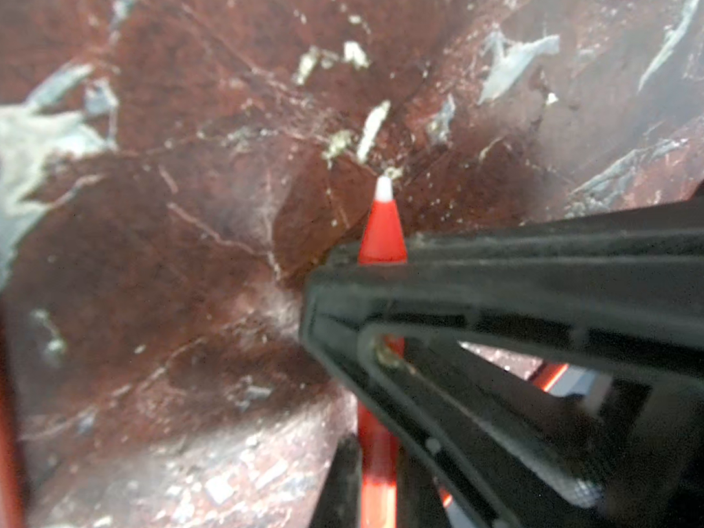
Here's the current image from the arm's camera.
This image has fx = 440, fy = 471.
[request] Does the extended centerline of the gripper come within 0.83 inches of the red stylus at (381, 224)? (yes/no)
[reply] No
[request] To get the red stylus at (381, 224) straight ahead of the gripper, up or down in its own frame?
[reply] Up
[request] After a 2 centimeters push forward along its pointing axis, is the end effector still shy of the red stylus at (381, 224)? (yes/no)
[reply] No
